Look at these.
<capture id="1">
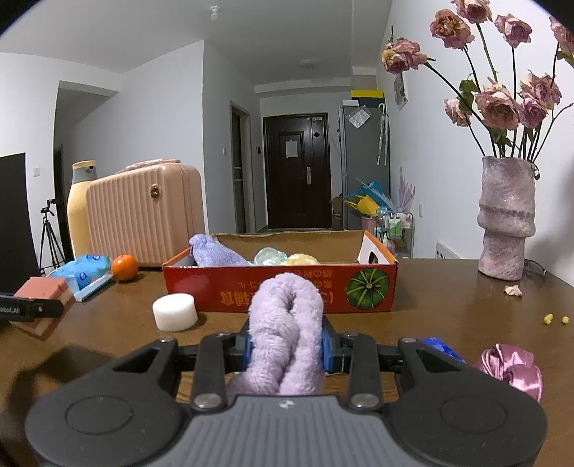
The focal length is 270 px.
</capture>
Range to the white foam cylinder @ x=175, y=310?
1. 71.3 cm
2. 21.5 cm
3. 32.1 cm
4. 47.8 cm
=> 3.
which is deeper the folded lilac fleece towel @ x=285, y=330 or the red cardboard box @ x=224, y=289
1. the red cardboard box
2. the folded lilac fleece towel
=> 1.
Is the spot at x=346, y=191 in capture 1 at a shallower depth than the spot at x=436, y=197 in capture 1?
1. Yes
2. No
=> 2.
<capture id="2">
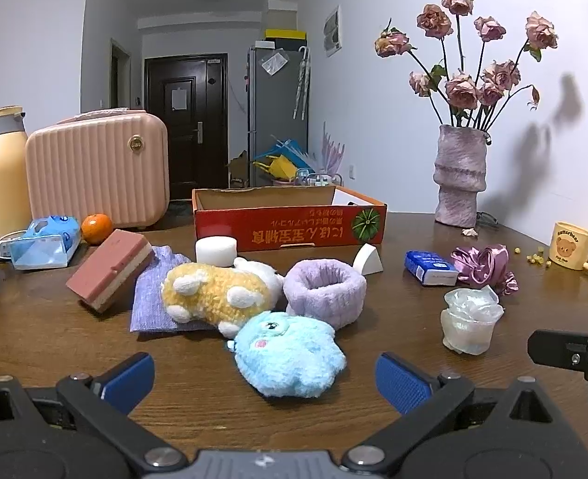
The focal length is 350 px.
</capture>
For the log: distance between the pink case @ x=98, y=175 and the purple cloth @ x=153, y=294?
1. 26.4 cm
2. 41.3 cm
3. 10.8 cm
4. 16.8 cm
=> 2.
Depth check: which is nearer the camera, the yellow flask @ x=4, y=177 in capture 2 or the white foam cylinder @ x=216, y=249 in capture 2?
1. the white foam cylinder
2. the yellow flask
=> 1.
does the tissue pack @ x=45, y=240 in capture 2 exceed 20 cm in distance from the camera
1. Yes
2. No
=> 1.
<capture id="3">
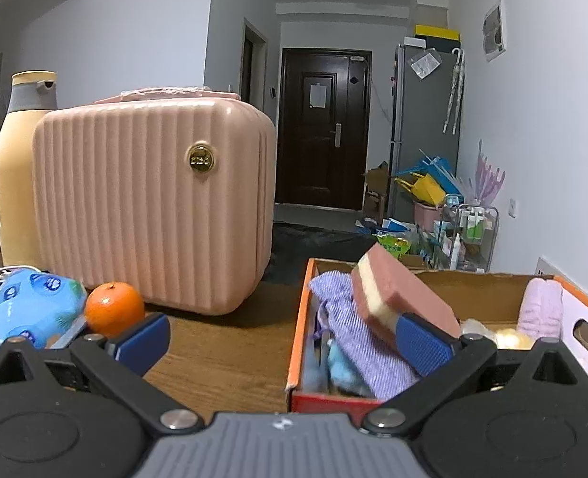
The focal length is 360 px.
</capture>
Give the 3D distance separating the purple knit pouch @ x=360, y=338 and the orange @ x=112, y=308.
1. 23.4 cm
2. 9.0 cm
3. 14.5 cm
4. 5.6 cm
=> 1.
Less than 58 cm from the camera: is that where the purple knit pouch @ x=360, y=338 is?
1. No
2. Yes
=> 2.
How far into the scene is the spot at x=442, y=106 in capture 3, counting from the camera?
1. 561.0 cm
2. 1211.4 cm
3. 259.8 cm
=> 3.
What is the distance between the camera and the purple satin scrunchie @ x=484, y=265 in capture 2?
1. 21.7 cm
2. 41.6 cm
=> 2.
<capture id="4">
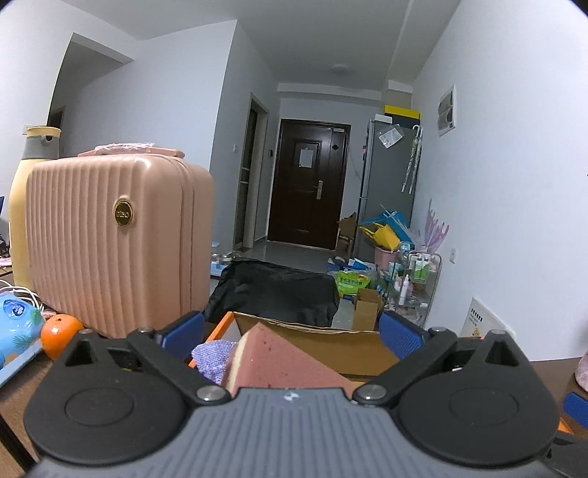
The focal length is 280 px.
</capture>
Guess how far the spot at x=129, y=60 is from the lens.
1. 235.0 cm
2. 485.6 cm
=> 1.
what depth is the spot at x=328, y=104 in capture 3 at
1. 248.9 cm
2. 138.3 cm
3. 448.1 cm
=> 3.
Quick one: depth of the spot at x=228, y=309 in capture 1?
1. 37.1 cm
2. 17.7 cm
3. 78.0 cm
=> 1.
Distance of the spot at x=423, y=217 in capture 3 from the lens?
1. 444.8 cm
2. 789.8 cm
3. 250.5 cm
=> 3.
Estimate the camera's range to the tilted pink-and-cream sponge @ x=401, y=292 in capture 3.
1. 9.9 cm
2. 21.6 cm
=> 2.
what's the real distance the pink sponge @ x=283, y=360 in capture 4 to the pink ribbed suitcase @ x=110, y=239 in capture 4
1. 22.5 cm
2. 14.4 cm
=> 1.
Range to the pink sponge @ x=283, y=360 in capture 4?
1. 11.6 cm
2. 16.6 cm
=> 2.
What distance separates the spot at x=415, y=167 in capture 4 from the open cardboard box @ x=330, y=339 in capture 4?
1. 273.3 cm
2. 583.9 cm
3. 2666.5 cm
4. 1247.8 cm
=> 1.
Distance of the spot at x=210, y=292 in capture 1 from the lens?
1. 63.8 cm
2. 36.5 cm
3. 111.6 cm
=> 2.
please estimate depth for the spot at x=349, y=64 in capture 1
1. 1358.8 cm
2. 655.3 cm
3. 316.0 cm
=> 3.
